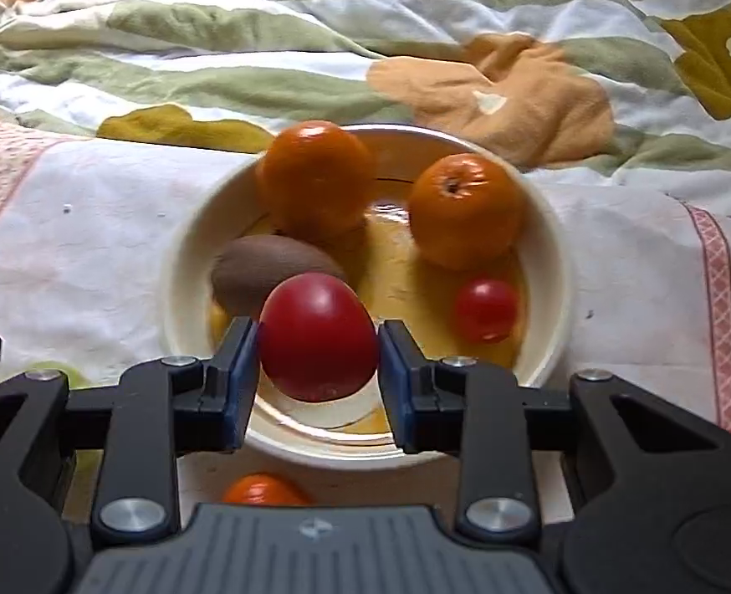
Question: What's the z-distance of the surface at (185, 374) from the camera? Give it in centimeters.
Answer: Estimated at 10.3 cm.

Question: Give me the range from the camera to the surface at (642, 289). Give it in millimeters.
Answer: Roughly 317 mm from the viewpoint.

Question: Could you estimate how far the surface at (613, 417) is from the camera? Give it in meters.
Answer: I'd estimate 0.083 m.

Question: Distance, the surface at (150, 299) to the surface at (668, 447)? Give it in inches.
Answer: That's roughly 11.9 in.

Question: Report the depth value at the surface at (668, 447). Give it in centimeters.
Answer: 8.0 cm, roughly.

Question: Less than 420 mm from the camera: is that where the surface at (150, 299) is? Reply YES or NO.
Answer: YES

